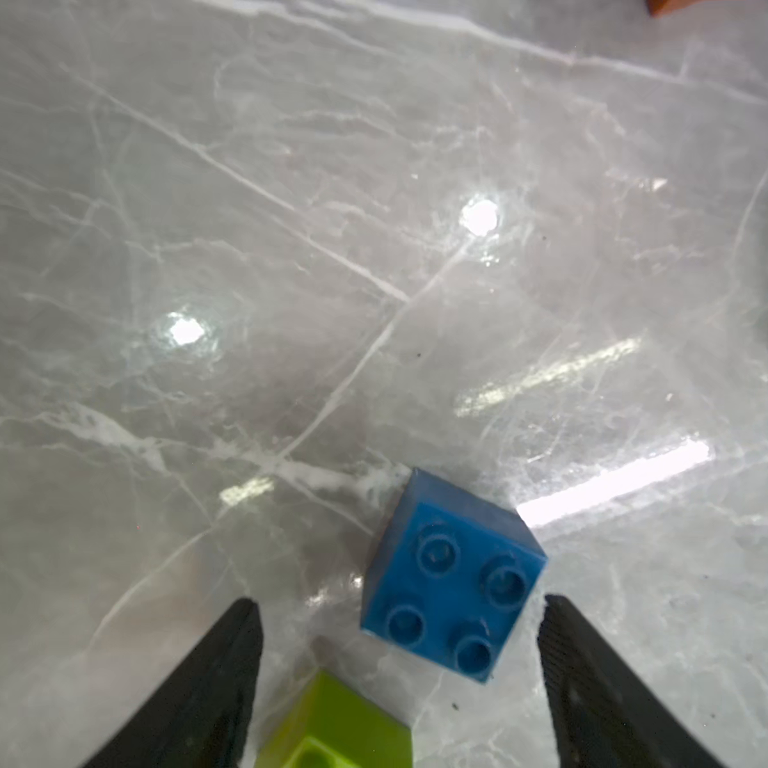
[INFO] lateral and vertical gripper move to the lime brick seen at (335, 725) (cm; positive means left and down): 1.7, 3.1
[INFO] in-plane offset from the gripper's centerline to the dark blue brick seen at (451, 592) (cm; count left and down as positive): -1.0, -0.6
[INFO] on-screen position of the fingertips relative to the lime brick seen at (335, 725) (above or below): above
